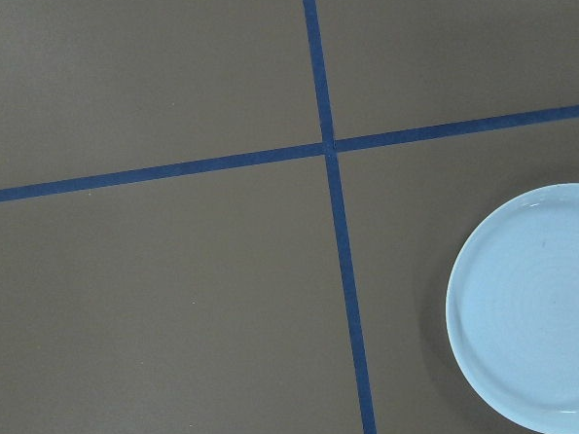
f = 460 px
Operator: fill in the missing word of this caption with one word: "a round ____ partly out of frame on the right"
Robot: plate
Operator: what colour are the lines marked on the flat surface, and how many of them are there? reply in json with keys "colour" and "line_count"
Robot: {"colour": "blue", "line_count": 2}
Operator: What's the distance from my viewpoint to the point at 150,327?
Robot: Approximately 0.374 m.
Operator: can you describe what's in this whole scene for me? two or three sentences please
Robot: a plain grey-brown surface is seen from above, with two dark blue lines crossing on it. a round, pale blue plate sits at the lower right, partly cut off by the edge of the photo. the rest of the surface is empty.
